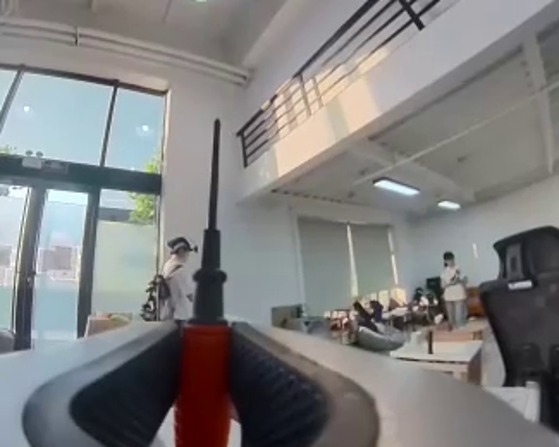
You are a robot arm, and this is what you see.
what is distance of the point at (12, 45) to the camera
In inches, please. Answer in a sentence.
Measured from the camera, the point at (12, 45) is 85.3 in away.
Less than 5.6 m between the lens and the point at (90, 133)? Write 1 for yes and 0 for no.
1
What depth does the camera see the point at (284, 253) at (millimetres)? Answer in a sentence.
The distance from the camera to the point at (284, 253) is 4603 mm.
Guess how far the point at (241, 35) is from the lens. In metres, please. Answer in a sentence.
The camera sees the point at (241, 35) at a depth of 4.196 m.
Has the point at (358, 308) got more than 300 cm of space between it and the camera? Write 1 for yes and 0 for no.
1
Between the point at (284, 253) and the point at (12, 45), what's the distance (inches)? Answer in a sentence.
The segment joining the point at (284, 253) and the point at (12, 45) has a length of 237.5 in.
